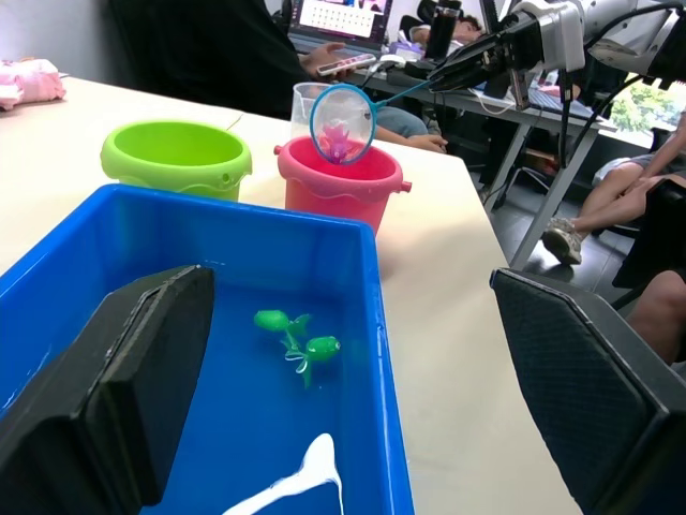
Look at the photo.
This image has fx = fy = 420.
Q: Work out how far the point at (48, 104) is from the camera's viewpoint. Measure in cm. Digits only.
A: 64.2
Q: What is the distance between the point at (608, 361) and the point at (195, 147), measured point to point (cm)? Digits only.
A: 39.2
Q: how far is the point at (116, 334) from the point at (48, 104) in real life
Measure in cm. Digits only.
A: 75.2
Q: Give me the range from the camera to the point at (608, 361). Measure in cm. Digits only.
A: 6.3
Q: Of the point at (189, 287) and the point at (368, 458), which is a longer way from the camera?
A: point at (368, 458)
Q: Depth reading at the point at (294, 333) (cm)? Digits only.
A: 28.7
